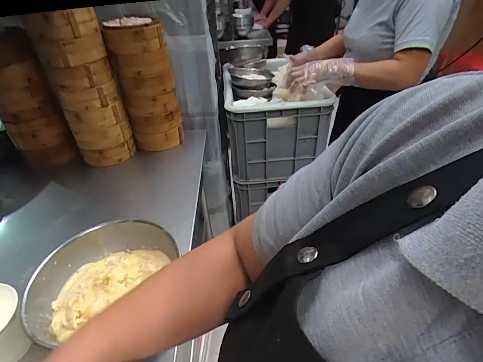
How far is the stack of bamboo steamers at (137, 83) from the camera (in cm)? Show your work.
Endpoints: (128, 15), (162, 150)
Actual size: about 37.5 cm
Size in the image = sqrt((162 - 128)^2 + (150 - 15)^2) = 139 px
Focal length: about 300 px
Depth = focal length * actual size / size in the image = 300 * 37.5 / 139 = 80.9 cm
